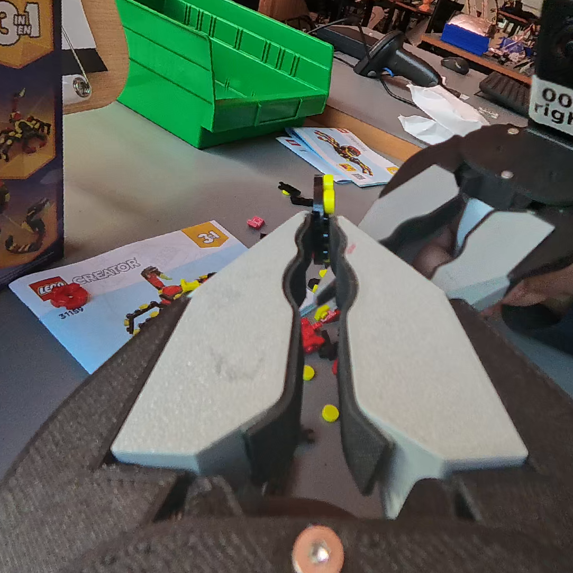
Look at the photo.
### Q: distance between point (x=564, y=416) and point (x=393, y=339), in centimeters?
3.1 cm.

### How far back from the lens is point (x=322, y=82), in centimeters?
50.6 cm.

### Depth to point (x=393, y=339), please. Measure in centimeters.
8.4 cm.

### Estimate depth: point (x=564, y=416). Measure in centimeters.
6.8 cm.

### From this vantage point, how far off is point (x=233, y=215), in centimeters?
33.9 cm.

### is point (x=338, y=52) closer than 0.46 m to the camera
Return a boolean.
False

